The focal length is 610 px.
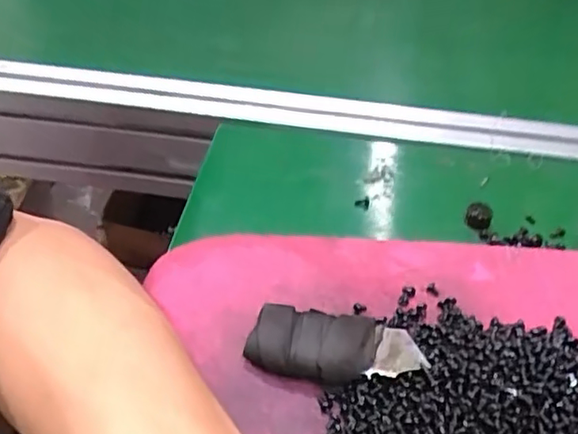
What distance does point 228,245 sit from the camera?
31.5cm

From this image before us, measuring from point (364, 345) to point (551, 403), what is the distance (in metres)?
0.075

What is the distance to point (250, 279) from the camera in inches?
11.87

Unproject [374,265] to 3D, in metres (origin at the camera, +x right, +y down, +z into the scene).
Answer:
(0.043, 0.025, 0.305)

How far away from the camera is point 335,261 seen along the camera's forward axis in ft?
1.010

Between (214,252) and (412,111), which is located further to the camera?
(412,111)

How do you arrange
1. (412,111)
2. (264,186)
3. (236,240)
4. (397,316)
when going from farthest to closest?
(412,111) > (264,186) > (236,240) > (397,316)

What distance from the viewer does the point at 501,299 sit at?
0.976 ft

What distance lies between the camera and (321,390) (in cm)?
25.3

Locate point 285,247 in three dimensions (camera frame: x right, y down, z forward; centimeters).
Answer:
(-0.2, 1.6, 31.7)

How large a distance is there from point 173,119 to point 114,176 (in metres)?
0.079

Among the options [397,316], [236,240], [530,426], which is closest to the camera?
[530,426]

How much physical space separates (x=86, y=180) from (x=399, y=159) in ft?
0.819

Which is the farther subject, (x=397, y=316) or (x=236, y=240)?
(x=236, y=240)

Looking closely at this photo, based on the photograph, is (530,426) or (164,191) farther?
(164,191)

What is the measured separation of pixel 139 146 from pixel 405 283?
0.245 metres

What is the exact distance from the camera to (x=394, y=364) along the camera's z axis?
0.823ft

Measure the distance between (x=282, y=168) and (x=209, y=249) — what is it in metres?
0.086

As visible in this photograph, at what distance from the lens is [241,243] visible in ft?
1.039

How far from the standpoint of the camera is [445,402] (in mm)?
235

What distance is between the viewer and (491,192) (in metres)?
0.371

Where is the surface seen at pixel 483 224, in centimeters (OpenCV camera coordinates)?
(11.0, 0.4, 34.3)

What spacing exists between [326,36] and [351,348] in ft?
1.434
